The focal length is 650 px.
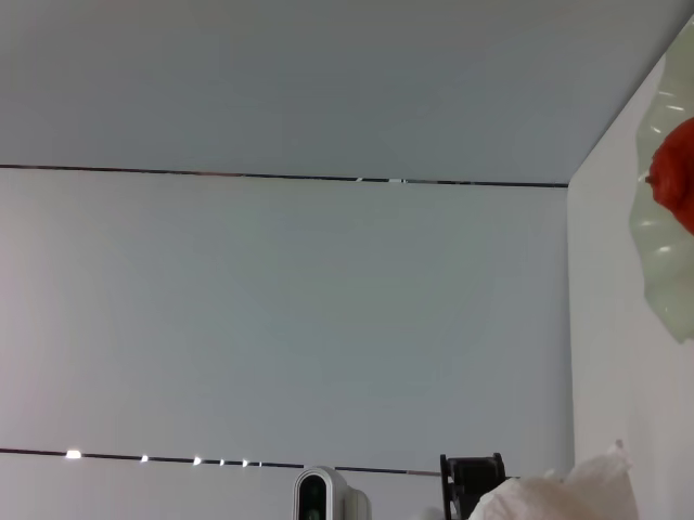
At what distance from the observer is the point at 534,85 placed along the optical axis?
70.2cm

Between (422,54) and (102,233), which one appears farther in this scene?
(102,233)

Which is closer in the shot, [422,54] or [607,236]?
[422,54]

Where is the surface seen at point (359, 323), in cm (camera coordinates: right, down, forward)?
(0.7, 8.7, 92.0)

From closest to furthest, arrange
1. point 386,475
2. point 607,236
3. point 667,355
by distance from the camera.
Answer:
point 667,355 < point 607,236 < point 386,475

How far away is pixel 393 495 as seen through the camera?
0.873 metres

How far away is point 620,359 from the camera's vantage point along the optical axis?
702mm

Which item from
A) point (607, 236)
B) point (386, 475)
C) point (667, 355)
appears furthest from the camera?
point (386, 475)

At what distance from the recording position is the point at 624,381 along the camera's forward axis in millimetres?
692

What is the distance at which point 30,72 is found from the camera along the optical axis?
0.727 meters

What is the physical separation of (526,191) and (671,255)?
0.463 m

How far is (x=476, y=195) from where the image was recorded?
3.111ft

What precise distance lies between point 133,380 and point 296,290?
0.845 feet

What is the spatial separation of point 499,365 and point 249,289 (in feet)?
1.194

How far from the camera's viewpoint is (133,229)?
96.1 centimetres

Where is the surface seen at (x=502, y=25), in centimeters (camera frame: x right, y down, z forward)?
(13.7, -21.8, 60.9)

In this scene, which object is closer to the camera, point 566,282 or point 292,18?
point 292,18

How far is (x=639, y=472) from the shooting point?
64.0cm

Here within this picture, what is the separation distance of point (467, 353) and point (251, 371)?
0.989ft

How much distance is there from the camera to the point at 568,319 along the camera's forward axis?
90.9 centimetres

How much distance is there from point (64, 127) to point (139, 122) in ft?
0.345

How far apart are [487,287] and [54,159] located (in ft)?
2.116

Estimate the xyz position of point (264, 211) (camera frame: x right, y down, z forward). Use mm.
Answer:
(-132, -73, 957)
